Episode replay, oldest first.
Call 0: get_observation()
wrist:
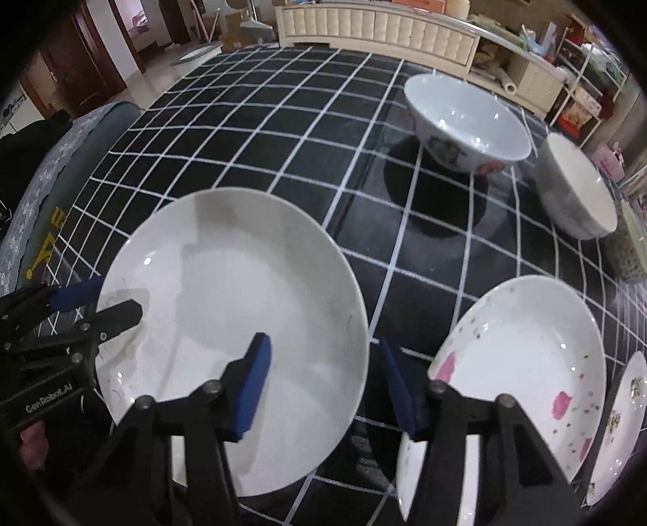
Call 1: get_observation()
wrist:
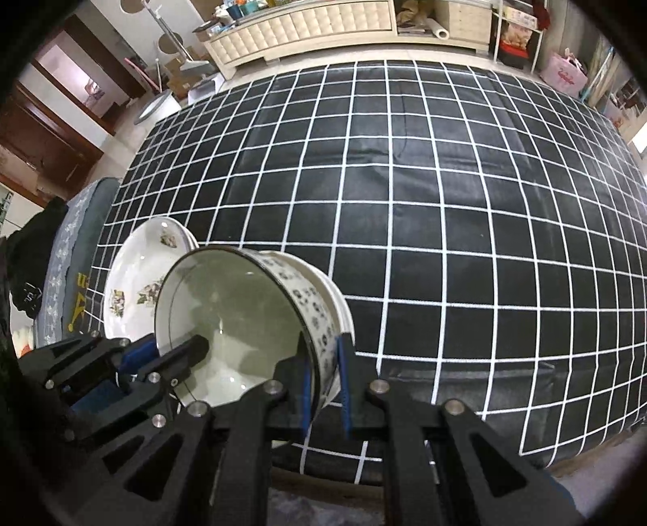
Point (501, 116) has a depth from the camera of 22.4 centimetres.
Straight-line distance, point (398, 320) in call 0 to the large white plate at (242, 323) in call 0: 9.4 centimetres.
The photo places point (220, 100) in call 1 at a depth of 37.4 centimetres.
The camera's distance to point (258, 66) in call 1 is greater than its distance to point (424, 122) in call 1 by 93.0 centimetres.
